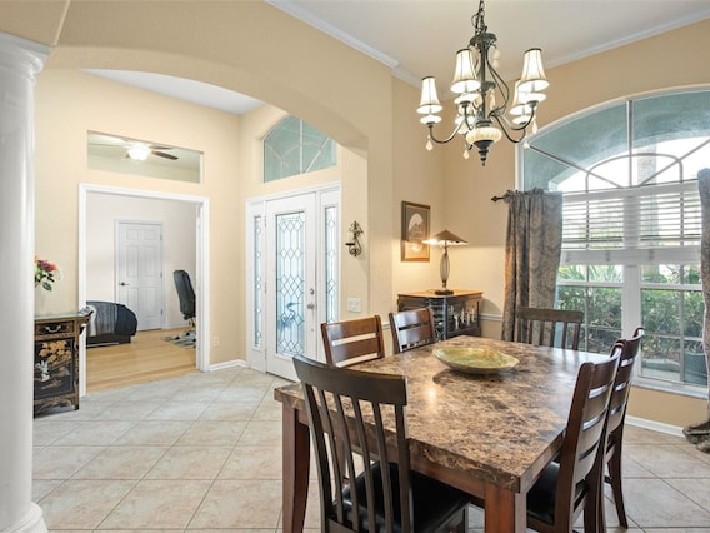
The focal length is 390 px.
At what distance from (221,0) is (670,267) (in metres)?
3.77

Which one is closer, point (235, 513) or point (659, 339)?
point (235, 513)

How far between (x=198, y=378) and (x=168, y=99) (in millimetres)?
3159

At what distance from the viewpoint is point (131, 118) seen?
409 cm

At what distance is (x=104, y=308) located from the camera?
234 inches

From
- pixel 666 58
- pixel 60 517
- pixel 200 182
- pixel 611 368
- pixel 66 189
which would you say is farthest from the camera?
pixel 200 182

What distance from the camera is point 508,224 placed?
3.70 metres

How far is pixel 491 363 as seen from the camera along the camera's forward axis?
75.0 inches

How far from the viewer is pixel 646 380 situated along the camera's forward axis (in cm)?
324

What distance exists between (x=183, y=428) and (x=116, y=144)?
3.00 meters

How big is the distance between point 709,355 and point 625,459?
0.96 meters

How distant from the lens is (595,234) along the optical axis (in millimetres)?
3425

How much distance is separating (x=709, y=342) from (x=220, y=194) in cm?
483

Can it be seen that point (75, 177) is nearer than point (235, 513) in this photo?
No

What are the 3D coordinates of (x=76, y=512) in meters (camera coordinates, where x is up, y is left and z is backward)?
(-1.30, 1.48, -2.06)

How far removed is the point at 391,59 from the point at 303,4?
1.04m

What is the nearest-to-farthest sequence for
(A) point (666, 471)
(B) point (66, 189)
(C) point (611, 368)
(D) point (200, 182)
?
1. (C) point (611, 368)
2. (A) point (666, 471)
3. (B) point (66, 189)
4. (D) point (200, 182)

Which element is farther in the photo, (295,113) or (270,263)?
(270,263)

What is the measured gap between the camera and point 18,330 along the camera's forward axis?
1685 mm

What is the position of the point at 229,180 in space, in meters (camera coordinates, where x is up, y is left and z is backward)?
(1.08, 1.58, -4.90)

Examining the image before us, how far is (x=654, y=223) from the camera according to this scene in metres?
3.16

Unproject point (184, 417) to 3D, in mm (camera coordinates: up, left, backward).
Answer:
(-1290, 1463, -3334)

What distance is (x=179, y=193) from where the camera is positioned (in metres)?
4.44
